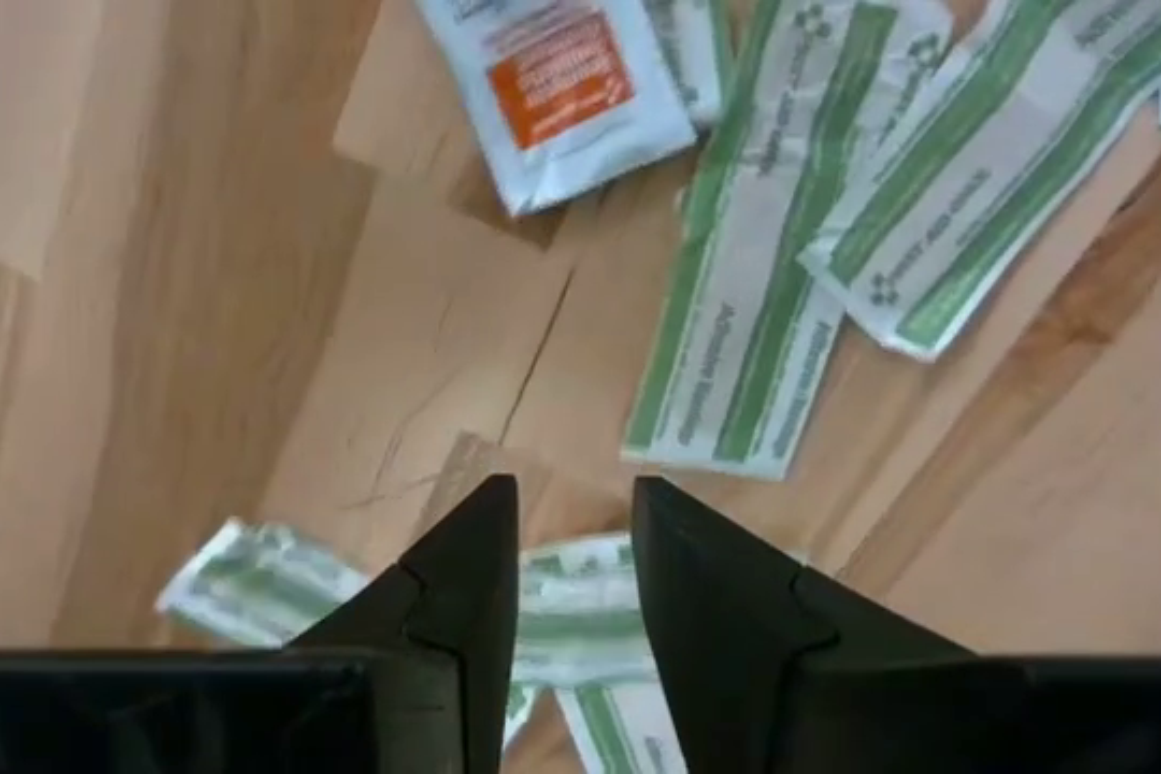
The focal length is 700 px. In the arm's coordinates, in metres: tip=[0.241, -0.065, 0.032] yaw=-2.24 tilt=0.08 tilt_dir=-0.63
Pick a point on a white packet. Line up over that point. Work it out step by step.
White packet: pixel (555, 61)
Spot straight below the gripper: (560, 443)
Error right in the picture ≈ -0.003 m
Error up in the picture ≈ 0.072 m
Picture right, in the arm's axes = (cos(yaw), sin(yaw)) = (cos(-2.24), sin(-2.24)) = (-0.620, -0.784)
Picture up, in the arm's axes = (-sin(yaw), cos(yaw)) = (0.784, -0.620)
Move = error right × picture right + error up × picture up = -0.003 × (-0.620, -0.784) + 0.072 × (0.784, -0.620) = (0.058, -0.042) m
Goal = tip + move = (0.241, -0.065) + (0.058, -0.042) = (0.299, -0.107) m
Length of the move = √(0.058² + (-0.042)²) = 0.072 m
Lined up before the move (within 0.02 m)? 0.072 ≥ 0.02, so no
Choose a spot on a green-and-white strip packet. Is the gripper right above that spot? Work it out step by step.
Green-and-white strip packet: pixel (1037, 89)
Spot straight below the gripper: (560, 443)
Error right in the picture ≈ 0.078 m
Error up in the picture ≈ 0.067 m
Picture right, in the arm's axes = (cos(yaw), sin(yaw)) = (cos(-2.24), sin(-2.24)) = (-0.620, -0.784)
Picture up, in the arm's axes = (-sin(yaw), cos(yaw)) = (0.784, -0.620)
Move = error right × picture right + error up × picture up = 0.078 × (-0.620, -0.784) + 0.067 × (0.784, -0.620) = (0.004, -0.103) m
Goal = tip + move = (0.241, -0.065) + (0.004, -0.103) = (0.245, -0.168) m
Length of the move = √(0.004² + (-0.103)²) = 0.103 m
Lined up (within 0.02 m)? 0.103 ≥ 0.02, so no
